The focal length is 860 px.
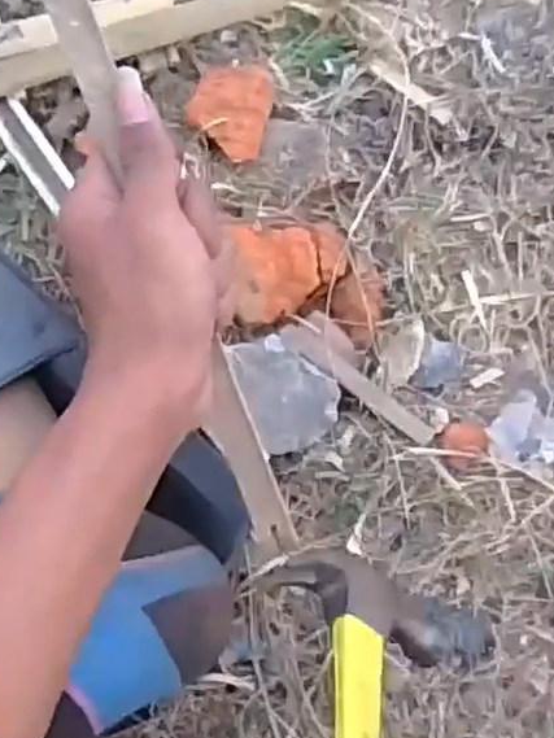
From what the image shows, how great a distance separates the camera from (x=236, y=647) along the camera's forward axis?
1.441ft

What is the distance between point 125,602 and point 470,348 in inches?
9.08

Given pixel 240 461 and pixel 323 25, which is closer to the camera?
pixel 240 461

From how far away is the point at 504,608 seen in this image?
46.1cm

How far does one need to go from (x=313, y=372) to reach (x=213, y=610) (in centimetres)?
13.0

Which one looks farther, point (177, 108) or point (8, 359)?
point (177, 108)

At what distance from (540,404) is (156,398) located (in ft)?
0.778

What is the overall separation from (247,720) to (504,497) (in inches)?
6.95

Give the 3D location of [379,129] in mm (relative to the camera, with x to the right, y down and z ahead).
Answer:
(58, -137, 494)

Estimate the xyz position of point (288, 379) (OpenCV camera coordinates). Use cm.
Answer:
(0.6, 0.5, 44.9)

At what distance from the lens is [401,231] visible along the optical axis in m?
0.478

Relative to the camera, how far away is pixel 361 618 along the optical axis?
37.3 centimetres

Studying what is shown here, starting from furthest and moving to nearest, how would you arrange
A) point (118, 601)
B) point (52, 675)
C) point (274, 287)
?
1. point (274, 287)
2. point (118, 601)
3. point (52, 675)

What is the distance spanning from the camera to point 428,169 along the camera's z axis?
19.29 inches

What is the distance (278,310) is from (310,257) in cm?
3.4

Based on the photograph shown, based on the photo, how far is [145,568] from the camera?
0.377 metres

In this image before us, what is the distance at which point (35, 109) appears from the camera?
0.470 m

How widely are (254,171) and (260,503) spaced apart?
0.200 metres

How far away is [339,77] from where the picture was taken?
49.7cm

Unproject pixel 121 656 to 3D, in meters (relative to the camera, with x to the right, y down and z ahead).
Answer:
(-0.068, 0.125, 0.367)

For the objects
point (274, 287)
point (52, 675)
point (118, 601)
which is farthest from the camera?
point (274, 287)

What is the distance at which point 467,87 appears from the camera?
0.502 m

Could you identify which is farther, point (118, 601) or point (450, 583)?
point (450, 583)
